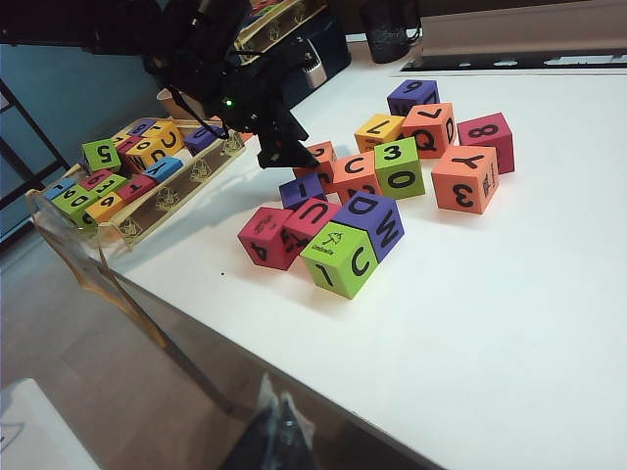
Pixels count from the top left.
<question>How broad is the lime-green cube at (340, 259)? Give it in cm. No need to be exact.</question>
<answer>7 cm</answer>
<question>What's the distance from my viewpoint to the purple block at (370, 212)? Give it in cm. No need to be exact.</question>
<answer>46 cm</answer>
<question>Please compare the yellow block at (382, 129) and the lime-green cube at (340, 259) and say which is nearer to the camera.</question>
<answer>the lime-green cube</answer>
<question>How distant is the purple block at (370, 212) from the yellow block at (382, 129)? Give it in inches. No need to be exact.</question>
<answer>6 in</answer>
